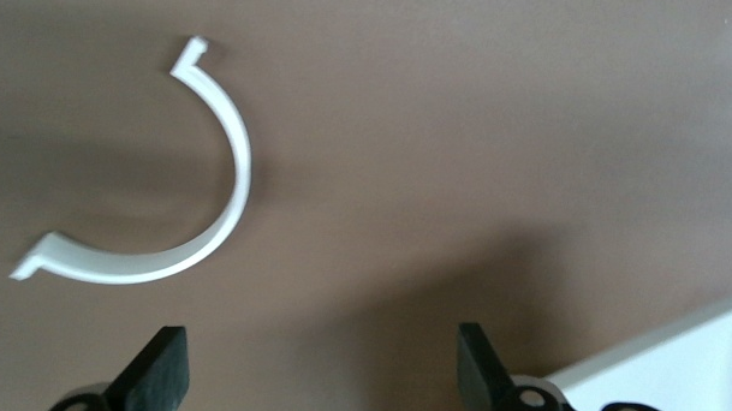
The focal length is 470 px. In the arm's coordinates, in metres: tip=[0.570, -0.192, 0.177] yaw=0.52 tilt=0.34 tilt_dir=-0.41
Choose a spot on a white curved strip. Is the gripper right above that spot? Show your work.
White curved strip: at (57, 255)
Going straight down, the gripper lands at: (285, 160)
Offset right in the image ≈ -0.155 m
Offset up in the image ≈ -0.046 m
Image right, in the arm's axes = (cos(yaw), sin(yaw)) = (cos(0.52), sin(0.52)) = (0.868, 0.497)
Image up, in the arm's axes = (-sin(yaw), cos(yaw)) = (-0.497, 0.868)
Move = offset right * image right + offset up * image up = -0.155 * (0.868, 0.497) + (-0.046) * (-0.497, 0.868) = (-0.112, -0.117) m
Goal = tip + move = (0.570, -0.192) + (-0.112, -0.117) = (0.458, -0.309) m
Distance to move = sqrt((-0.112)^2 + (-0.117)^2) = 0.162 m
Lined up (within 0.02 m)? 0.162 >= 0.02, so no
